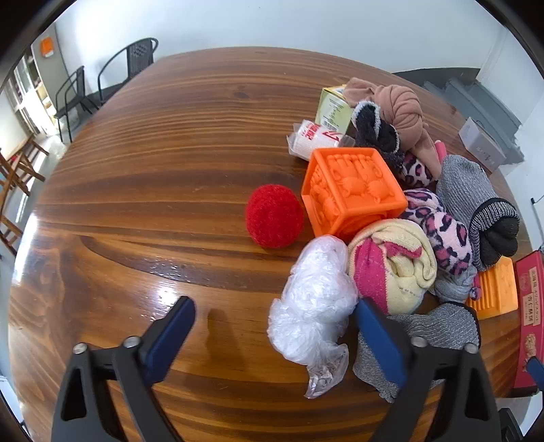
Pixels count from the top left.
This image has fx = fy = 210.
5 centimetres of clearance, enough for the red pompom ball at (x=274, y=215)? True or false? Answer: True.
Tell me how far into the scene the orange embossed cube at (x=350, y=189) sits, measured from the camera. Answer: About 11.2 centimetres.
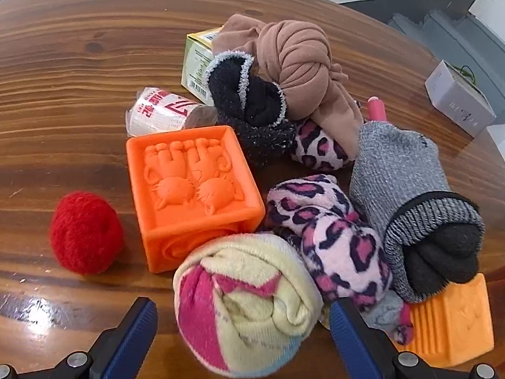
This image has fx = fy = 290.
3 centimetres of clearance, enough for the orange embossed cube at (x=195, y=193)? True or false? Answer: False.
Tell me how far into the scene the orange embossed cube at (x=195, y=193) sits, measured from the camera. Answer: About 12.3 centimetres.
